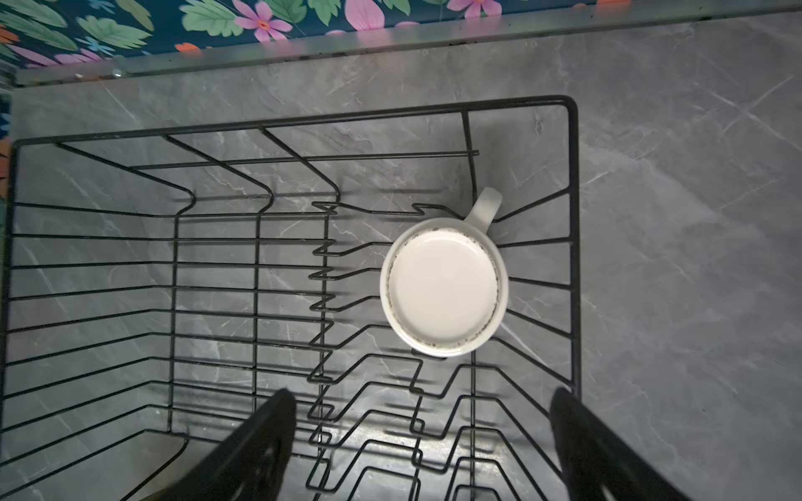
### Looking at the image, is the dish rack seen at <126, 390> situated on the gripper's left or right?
Left

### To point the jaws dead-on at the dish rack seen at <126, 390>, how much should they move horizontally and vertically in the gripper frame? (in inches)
Left 13.9 in, down 8.5 in

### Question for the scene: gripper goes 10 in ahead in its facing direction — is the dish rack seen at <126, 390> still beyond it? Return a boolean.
False

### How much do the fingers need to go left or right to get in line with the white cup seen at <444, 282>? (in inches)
Right 0.7 in

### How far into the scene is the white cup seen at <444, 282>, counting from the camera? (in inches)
6.8 in

